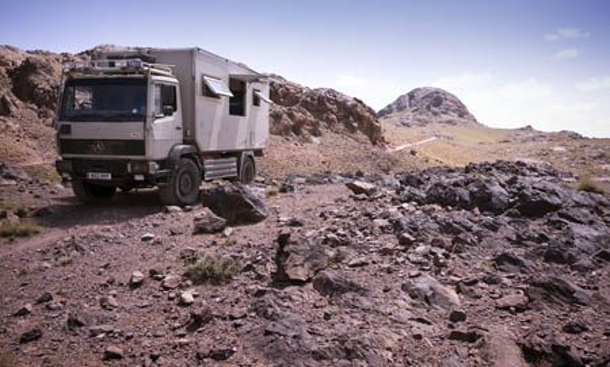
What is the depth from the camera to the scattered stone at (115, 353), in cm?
427.3
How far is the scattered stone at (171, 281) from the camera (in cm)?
591.8
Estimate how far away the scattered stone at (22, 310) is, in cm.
514.1
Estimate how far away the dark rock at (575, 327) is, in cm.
465.2
